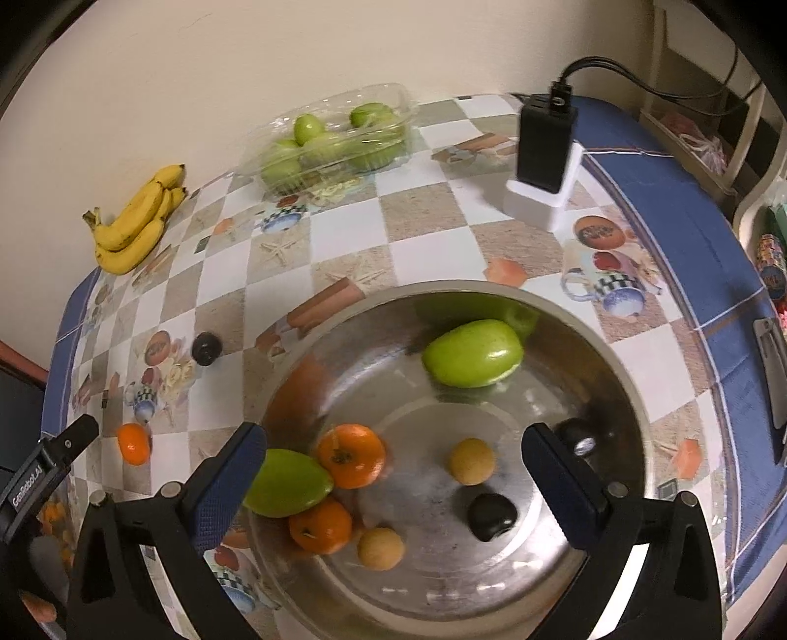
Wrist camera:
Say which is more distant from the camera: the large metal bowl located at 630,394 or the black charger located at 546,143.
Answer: Farther: the black charger
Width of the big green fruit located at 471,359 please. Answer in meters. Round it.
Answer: Approximately 0.04 meters.
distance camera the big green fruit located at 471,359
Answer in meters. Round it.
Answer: Somewhere near 0.15 meters.
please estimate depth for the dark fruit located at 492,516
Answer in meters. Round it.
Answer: That's 0.13 meters.
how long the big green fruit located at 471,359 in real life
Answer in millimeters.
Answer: About 52 millimeters.
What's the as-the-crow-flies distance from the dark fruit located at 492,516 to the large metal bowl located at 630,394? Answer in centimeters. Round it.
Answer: It comes to 10 centimeters.
